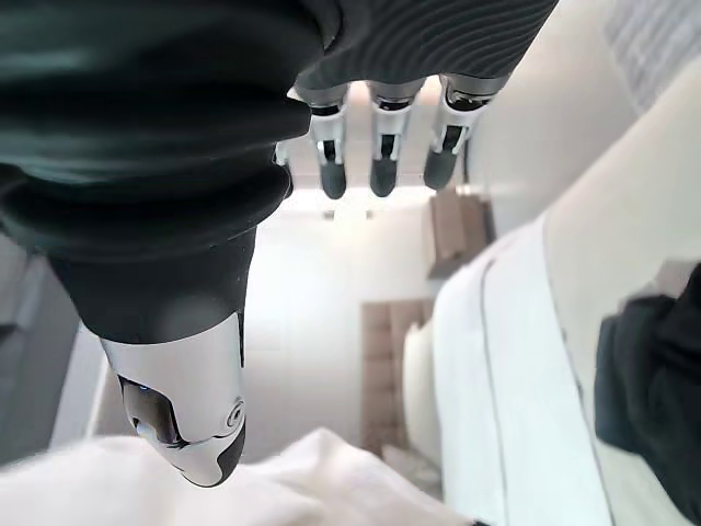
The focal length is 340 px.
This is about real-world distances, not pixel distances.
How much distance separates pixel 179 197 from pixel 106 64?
0.023 meters

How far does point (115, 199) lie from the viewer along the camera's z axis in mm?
63

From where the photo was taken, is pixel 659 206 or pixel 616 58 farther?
pixel 616 58

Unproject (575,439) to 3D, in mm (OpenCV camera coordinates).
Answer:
(384, 253, 550)

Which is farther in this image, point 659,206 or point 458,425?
point 458,425

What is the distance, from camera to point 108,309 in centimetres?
7.6

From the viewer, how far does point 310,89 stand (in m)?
0.097

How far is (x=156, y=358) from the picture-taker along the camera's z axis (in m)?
0.087

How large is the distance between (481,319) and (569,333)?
33.9cm

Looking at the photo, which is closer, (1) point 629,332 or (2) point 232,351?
(2) point 232,351

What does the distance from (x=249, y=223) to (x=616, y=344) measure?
476 mm

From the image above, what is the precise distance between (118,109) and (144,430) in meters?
0.093

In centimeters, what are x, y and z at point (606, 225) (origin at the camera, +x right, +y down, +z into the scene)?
(40.2, -8.2, 51.2)

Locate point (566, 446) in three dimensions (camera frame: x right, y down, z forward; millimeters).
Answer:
(384, 274, 572)

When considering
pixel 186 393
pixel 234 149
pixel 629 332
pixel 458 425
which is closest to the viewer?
pixel 234 149

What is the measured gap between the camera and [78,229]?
0.062 m

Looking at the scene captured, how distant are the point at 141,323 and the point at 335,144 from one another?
0.351ft

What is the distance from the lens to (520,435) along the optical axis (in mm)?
704

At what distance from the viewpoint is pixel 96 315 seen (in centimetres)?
7.8

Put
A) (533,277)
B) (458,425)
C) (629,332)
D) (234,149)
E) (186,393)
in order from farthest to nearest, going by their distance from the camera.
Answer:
(458,425) > (533,277) > (629,332) > (186,393) > (234,149)

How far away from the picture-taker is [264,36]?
0.179 ft

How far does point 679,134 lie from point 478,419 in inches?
28.49

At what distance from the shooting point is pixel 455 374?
1079mm
